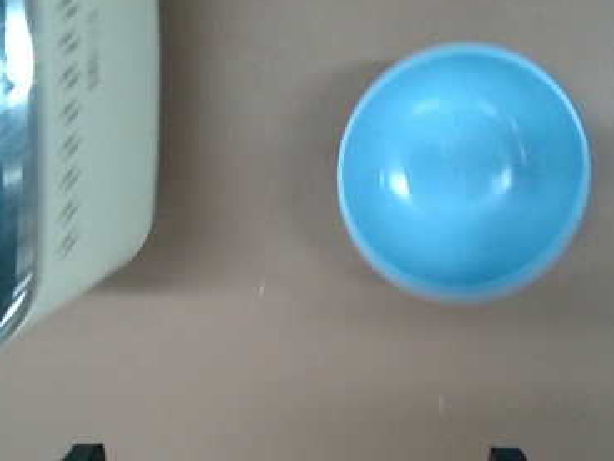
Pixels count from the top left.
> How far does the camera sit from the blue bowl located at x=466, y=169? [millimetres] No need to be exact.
I'd say 376 mm.
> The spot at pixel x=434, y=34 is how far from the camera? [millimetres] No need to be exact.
That's 382 mm.
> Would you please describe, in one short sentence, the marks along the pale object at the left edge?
It has a row of small, dark, slanted marks along it.
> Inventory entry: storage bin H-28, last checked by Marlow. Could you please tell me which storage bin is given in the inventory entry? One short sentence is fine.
The storage bin given is H-28.
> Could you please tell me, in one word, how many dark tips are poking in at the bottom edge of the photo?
Two
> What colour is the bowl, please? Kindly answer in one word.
Blue
